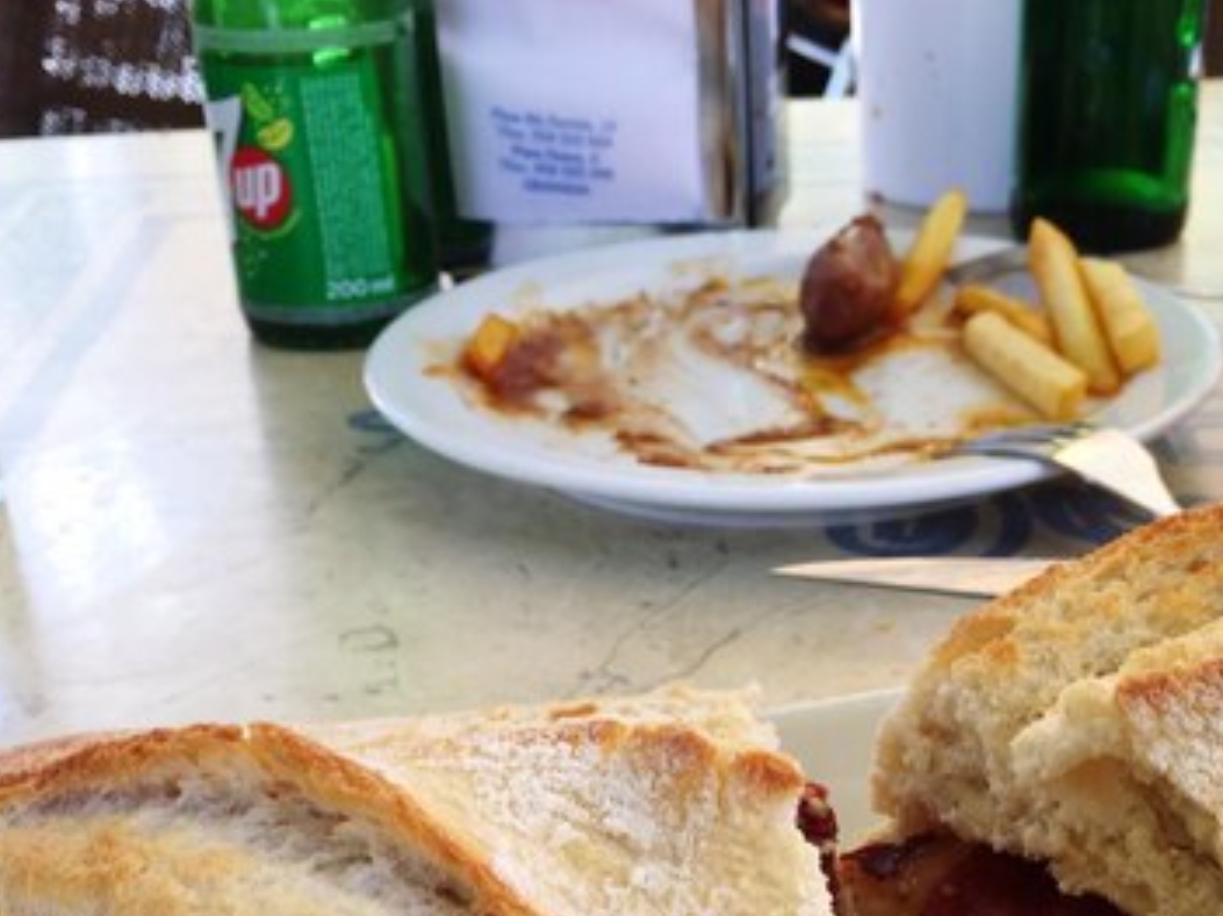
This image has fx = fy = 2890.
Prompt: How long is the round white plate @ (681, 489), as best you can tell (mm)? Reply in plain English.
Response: It's 166 mm long.

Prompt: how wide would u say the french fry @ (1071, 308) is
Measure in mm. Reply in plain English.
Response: Looks like 9 mm.

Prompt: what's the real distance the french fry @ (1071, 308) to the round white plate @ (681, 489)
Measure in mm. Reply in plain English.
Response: Close to 120 mm.

